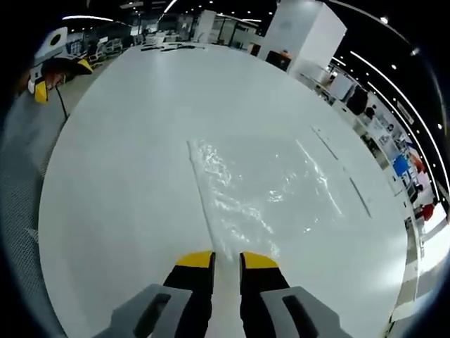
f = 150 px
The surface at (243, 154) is 0.0 cm above the work surface.
